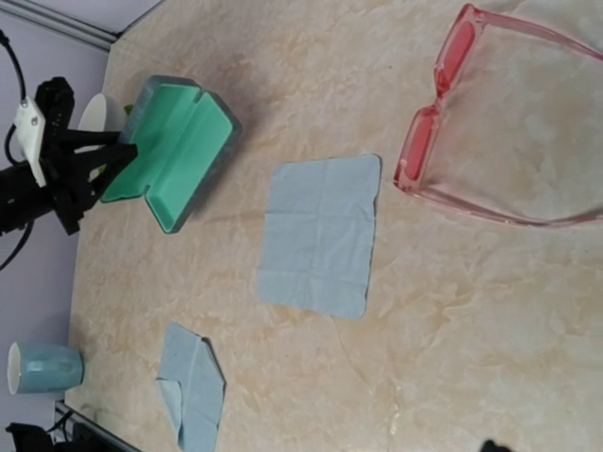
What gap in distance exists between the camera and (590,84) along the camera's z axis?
28.3cm

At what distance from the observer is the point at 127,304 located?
26.21 inches

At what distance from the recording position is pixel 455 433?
1.018 feet

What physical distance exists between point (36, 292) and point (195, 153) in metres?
0.525

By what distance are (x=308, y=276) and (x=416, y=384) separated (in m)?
0.141

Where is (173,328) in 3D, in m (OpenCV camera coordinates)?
(-0.150, 0.125, 0.572)

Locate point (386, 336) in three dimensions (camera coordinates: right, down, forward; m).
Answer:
(0.070, 0.086, 0.364)

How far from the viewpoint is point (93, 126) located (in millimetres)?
743

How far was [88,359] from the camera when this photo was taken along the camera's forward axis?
73.9cm

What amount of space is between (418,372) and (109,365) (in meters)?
0.515

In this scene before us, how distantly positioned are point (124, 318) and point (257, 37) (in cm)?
42.8

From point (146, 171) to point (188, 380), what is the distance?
0.245 metres

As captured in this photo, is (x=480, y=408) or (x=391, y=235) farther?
(x=391, y=235)

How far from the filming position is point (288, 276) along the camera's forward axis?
44.8 cm

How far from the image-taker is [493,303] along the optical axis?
310 millimetres

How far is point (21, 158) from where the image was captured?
2.692 feet

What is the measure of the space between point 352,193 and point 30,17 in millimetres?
808

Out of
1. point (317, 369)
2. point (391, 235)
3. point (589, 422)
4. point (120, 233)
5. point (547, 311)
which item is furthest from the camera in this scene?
point (120, 233)

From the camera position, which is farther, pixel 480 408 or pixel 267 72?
pixel 267 72

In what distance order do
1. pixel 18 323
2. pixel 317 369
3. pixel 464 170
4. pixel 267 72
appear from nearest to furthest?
pixel 464 170, pixel 317 369, pixel 267 72, pixel 18 323

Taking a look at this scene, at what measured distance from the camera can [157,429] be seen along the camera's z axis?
1.854ft

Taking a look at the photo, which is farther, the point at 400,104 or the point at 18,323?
the point at 18,323

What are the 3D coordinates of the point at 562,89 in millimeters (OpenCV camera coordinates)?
(182, -93, 296)
